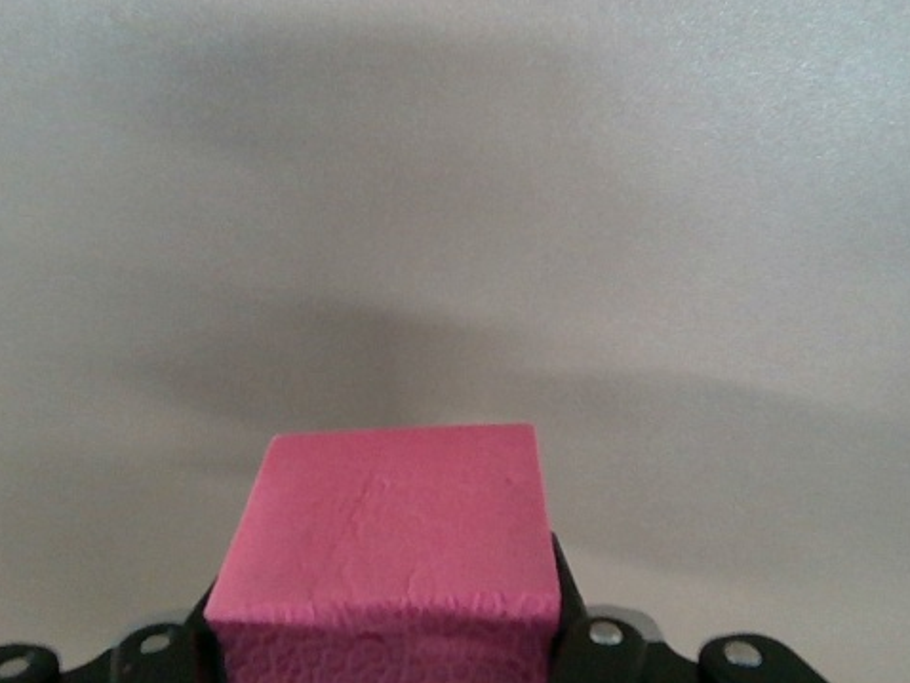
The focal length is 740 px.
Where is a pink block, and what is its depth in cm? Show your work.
Position in the image: (383, 611)
Endpoints: (216, 585), (556, 585)
Span in the image = 556 - 216 = 340 px
Real span ~ 5.4 cm
Depth = focal length * real span / span in the image = 740 * 5.4 / 340 = 11.8 cm
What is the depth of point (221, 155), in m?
0.24
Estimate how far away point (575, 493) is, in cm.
25.7
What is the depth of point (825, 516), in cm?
24.7
